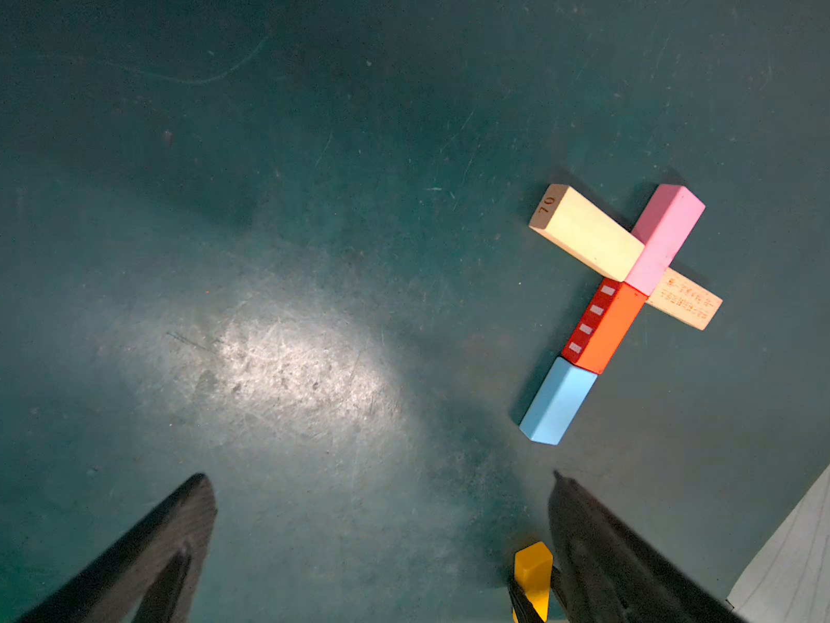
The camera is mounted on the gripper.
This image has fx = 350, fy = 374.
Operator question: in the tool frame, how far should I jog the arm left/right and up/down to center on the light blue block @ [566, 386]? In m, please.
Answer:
Go 0.122 m right and 0.060 m down.
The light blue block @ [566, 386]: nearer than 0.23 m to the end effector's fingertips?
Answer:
yes
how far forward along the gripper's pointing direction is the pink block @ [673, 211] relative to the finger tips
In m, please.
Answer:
0.142 m along the approach axis.
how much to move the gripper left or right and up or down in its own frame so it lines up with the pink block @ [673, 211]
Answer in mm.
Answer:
Move 171 mm right and 42 mm up.
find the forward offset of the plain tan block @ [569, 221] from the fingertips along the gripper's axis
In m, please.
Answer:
0.123 m ahead.
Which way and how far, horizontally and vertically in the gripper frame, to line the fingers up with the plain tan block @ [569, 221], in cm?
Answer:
Move 10.1 cm right and 4.1 cm up.
